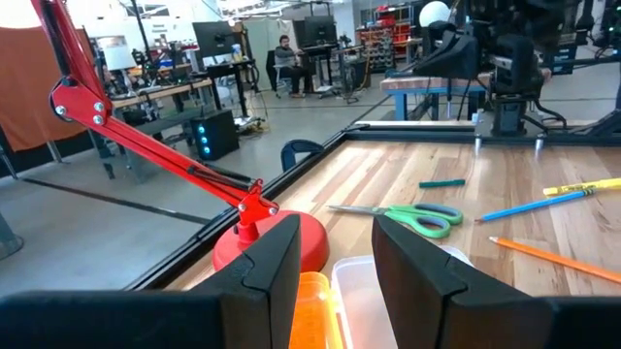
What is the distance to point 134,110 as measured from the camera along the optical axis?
376.1 centimetres

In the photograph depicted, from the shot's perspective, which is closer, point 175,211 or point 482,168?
point 482,168

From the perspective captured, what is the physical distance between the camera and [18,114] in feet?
14.233

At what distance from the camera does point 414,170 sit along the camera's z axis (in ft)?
2.005

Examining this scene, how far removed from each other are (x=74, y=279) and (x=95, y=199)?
160.2 centimetres

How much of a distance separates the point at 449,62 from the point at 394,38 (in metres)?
6.070

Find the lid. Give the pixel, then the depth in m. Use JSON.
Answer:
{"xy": [312, 310], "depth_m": 0.311}

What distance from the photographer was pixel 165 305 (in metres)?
0.035

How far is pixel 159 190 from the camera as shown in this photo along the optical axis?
11.157 feet

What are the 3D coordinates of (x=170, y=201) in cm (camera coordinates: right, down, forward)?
(-141.5, 23.5, 311.8)

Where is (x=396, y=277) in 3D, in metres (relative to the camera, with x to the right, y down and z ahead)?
(0.023, 0.027, 0.085)

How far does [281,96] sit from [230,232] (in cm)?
642.9

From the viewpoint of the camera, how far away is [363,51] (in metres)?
6.007

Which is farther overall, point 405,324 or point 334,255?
point 334,255

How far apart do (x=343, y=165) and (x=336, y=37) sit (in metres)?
5.753

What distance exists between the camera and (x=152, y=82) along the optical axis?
3.908 meters

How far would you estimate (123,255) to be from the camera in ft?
7.555

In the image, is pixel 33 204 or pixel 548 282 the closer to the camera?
pixel 548 282
